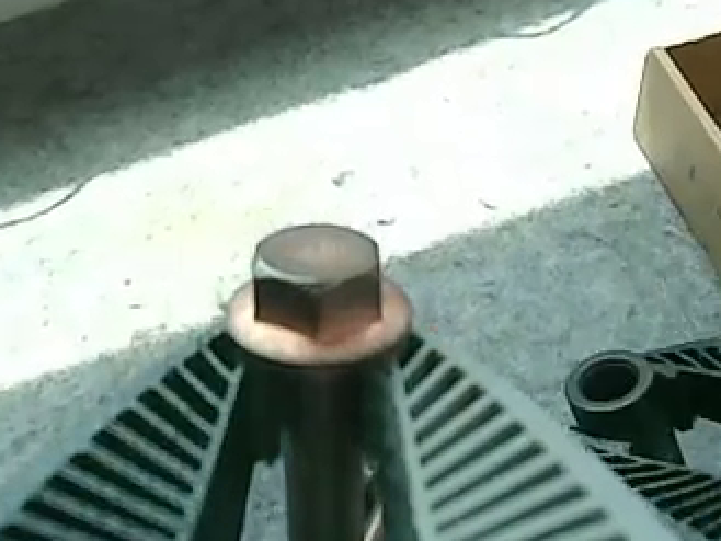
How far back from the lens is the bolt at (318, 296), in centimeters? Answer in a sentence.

Its depth is about 11.3 cm.

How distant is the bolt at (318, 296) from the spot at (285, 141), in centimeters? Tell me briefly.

Somewhere around 32.9 cm.

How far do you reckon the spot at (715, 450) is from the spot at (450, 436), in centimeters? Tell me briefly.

Straight line: 26.1 cm.

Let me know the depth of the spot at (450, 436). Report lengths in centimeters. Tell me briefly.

Depth: 10.3 cm.

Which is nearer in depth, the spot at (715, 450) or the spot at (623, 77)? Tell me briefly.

Looks like the spot at (715, 450).

